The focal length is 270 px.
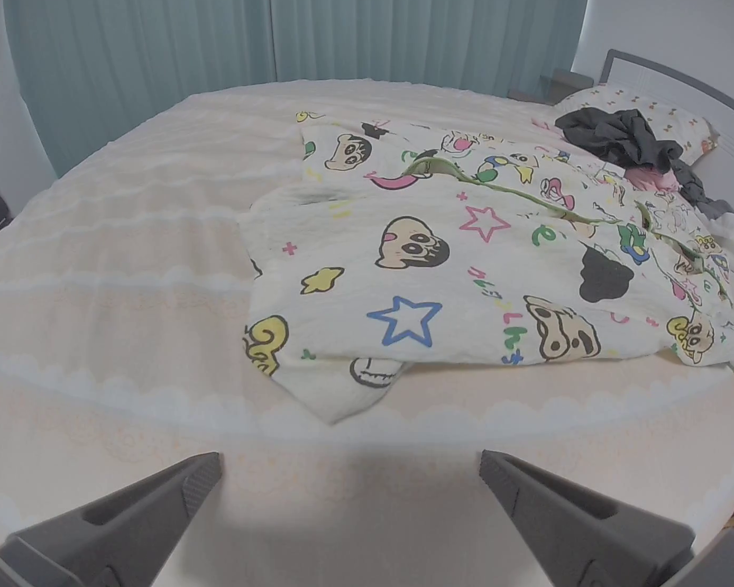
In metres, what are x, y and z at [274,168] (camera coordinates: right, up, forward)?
(-0.089, 0.125, 0.253)

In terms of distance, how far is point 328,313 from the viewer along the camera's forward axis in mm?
113

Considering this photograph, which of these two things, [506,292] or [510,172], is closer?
[506,292]

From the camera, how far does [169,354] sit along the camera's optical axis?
0.11 metres

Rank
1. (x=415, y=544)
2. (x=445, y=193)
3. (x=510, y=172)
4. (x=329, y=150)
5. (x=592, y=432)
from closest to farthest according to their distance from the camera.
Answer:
(x=415, y=544) < (x=592, y=432) < (x=445, y=193) < (x=510, y=172) < (x=329, y=150)

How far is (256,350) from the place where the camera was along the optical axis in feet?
0.35

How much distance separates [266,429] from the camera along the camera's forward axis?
0.09 m

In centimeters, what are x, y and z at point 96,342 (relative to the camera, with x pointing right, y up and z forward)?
(-14.8, -2.3, 10.8)

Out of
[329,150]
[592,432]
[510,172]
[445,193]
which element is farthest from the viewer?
[329,150]

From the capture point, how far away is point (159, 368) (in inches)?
4.03

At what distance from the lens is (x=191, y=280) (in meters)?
0.14

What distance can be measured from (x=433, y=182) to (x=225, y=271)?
148 mm

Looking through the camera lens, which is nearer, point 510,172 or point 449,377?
point 449,377

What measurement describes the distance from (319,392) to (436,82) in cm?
171.4

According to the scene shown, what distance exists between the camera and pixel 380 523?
7.2cm

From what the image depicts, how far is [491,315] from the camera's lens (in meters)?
0.12

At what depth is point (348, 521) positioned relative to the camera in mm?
71

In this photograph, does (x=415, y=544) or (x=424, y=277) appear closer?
(x=415, y=544)

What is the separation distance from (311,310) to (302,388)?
0.03 metres

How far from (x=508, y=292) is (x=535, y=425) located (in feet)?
0.22

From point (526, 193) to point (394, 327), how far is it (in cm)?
19.8

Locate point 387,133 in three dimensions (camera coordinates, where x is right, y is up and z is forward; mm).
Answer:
(24, 178, 284)

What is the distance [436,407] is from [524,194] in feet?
0.64
